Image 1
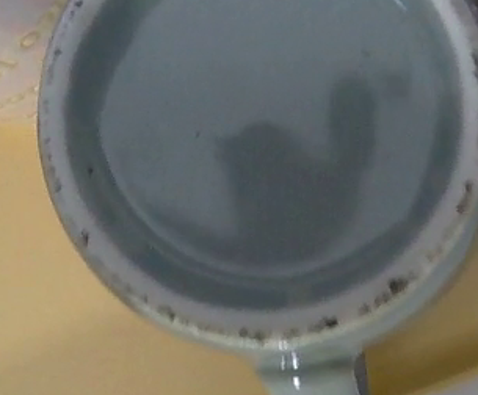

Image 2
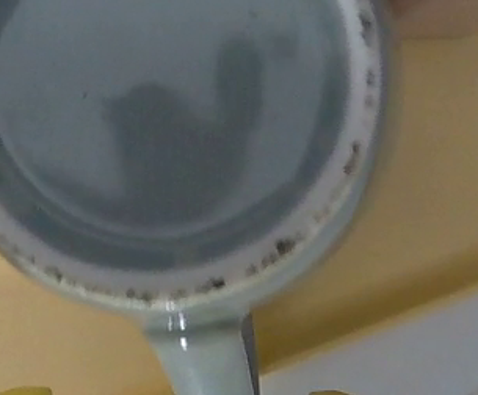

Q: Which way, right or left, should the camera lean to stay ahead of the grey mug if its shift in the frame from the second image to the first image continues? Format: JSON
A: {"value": "right"}
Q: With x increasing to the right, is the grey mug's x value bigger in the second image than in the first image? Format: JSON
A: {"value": "no"}
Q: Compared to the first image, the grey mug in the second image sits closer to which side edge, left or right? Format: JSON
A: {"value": "left"}
